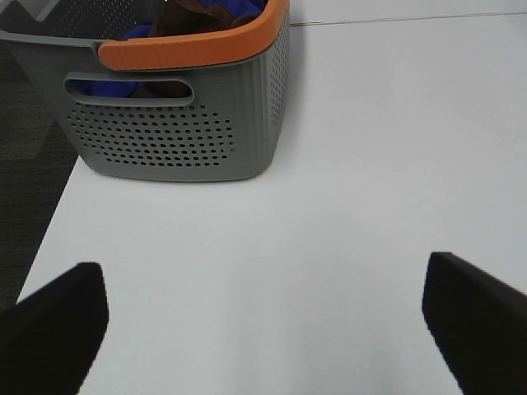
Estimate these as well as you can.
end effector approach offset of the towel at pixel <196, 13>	0.427 m
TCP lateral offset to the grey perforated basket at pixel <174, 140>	Left by 0.087 m
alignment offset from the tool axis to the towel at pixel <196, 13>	Left by 0.072 m, up by 0.085 m
